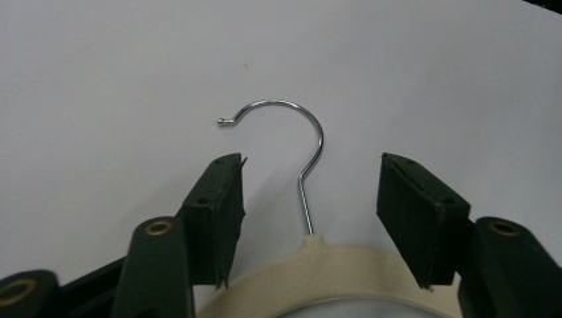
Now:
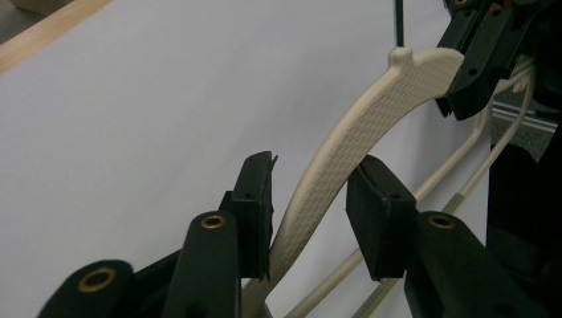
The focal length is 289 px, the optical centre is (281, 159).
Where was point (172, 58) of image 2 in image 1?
[124, 50]
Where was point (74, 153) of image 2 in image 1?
out of view
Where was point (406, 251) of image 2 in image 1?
on the gripper
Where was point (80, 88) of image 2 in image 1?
out of view
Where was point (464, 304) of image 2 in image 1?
on the gripper
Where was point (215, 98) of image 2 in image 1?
[173, 168]
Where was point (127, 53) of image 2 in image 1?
[46, 19]
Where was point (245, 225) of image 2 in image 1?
on the gripper
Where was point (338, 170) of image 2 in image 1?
moved
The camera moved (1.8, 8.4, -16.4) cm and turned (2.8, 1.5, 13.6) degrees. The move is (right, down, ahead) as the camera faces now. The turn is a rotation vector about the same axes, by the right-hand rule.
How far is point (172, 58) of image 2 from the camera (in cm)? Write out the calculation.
Same point in image 1: (124, 50)
Lens distortion: small
Corrected for the turn = (124, 50) rotated by (-2.8, -1.5, -13.6) degrees = (97, 105)
Parallax in x = 97 - 172 = -75 px
Pixels from centre = 97 - 281 = -184 px
Depth = (focal length * move right - pixels from centre * move ahead) / parallax = (289 * 1.8 - (-184) * (-16.4)) / (-75) = (520.2 - 3017.6) / (-75) = -2497.4 / (-75) = 33.3 cm
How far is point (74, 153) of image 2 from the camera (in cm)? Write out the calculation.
Same point in image 1: out of view, so can't triangulate
Depth by eye ≈ 25.8 cm
